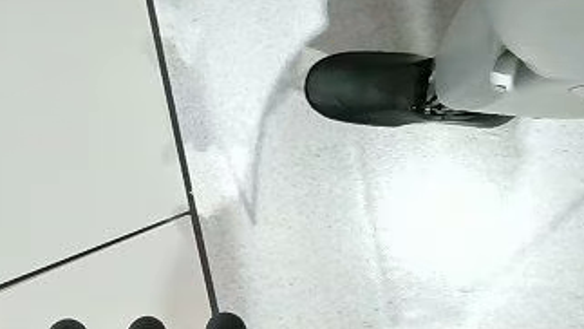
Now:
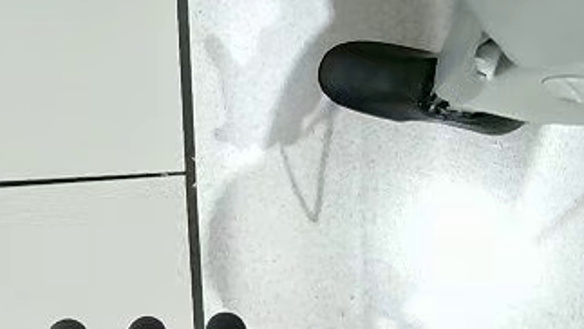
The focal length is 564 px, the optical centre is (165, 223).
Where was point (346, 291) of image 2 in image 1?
[368, 304]
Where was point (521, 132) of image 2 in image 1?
[518, 123]
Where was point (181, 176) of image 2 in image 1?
[187, 214]
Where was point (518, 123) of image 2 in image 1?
[516, 117]
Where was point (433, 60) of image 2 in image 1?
[423, 64]
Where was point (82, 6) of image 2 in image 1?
[71, 72]
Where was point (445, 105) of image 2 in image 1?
[441, 107]
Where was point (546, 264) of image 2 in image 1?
[565, 247]
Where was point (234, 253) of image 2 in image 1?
[247, 283]
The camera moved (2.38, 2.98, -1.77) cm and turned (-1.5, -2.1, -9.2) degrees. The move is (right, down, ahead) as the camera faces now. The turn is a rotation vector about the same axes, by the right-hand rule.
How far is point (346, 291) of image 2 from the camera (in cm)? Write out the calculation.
Match in image 1: (368, 304)
Lens distortion: small
With the camera's turn undone = (368, 304) rotated by (1.5, 2.1, 9.2) degrees = (376, 323)
Disparity in y = 323 − 291 = 32 px
Pixels from centre = 323 − 223 = 100 px
Depth = (focal length × move down − pixels from centre × move ahead) / disparity = (564 × 2.98 − 100 × (-1.77)) / 32 = (1680.72 − (-177)) / 32 = 1857.72 / 32 = 58.1 cm
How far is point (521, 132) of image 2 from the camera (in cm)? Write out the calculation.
Match in image 1: (518, 123)
Lens distortion: too large to triangulate
Estimated depth ≈ 53.0 cm
